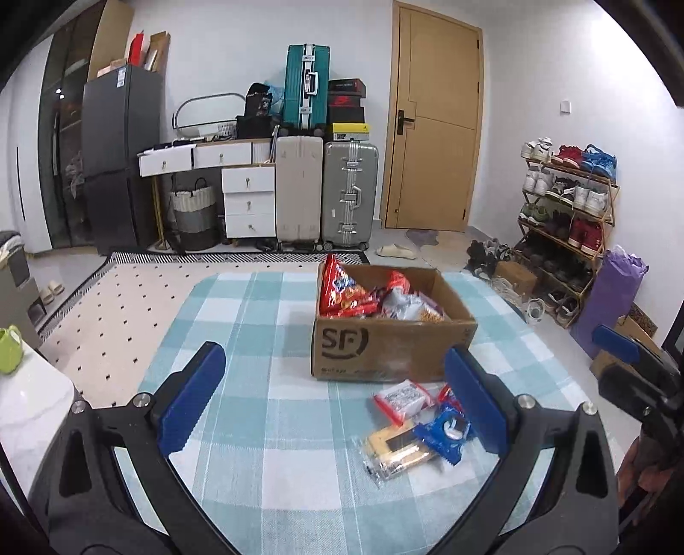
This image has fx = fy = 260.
Prompt: Tell me the distance from the viewpoint to the point at (524,266).
Response: Approximately 1.51 meters.

Prompt: Do you see a checked tablecloth anywhere?
Response: Yes.

Prompt: is the point at (470,202) closer than 1 meter to the camera
Response: No.

Prompt: Give the pixel coordinates of a door.
Response: (436,124)

Prompt: Give a pixel on the blue Oreo pack, and its distance along the optical axis in m.
Response: (444,431), 0.25 meters

Prompt: Please report the distance between the lens and the cardboard box located at (393,346).
Response: Approximately 0.34 meters.

